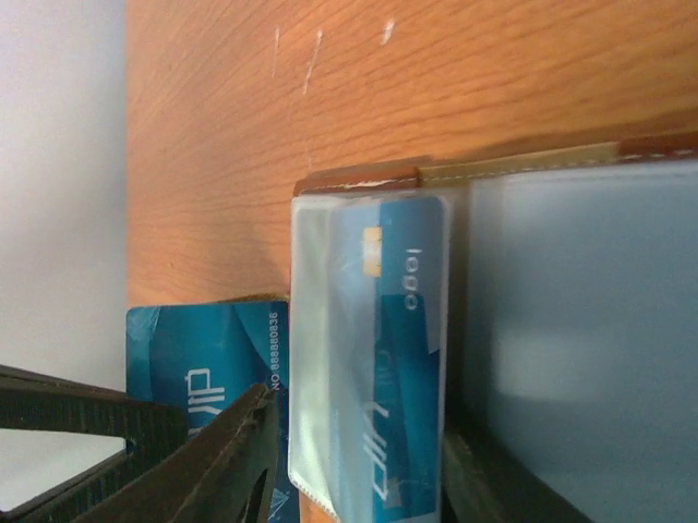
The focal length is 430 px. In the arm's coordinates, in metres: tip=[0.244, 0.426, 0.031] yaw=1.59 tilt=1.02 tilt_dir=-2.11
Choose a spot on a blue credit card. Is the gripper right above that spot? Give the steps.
Blue credit card: pixel (388, 250)
Going straight down, the gripper lands at: (355, 404)
Gap right in the image ≈ 0.014 m
Gap up in the image ≈ 0.034 m
Image right, in the arm's axes = (cos(yaw), sin(yaw)) = (cos(1.59), sin(1.59)) = (-0.019, 1.000)
Image up, in the arm's axes = (-sin(yaw), cos(yaw)) = (-1.000, -0.019)
Move = gap right × image right + gap up × image up = 0.014 × (-0.019, 1.000) + 0.034 × (-1.000, -0.019) = (-0.034, 0.013) m
Target = tip + move = (0.244, 0.426) + (-0.034, 0.013) = (0.210, 0.439) m
Distance to move = √((-0.034)² + 0.013²) = 0.036 m
Lined up (within 0.02 m)? 0.036 ≥ 0.02, so no
